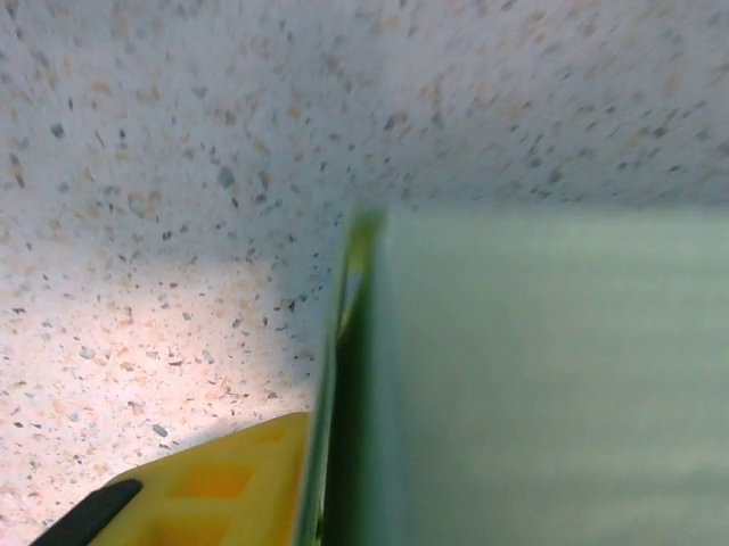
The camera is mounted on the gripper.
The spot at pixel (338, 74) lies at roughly 103 millimeters from the camera.
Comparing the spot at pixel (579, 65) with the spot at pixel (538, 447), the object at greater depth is the spot at pixel (538, 447).
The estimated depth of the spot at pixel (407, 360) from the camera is 131 millimeters.
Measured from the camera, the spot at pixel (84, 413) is 136 millimeters away.
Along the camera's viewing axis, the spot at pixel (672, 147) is 117 millimeters out.
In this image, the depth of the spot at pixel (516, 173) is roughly 117 millimeters.
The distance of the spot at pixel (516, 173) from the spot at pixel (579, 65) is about 29 millimeters.
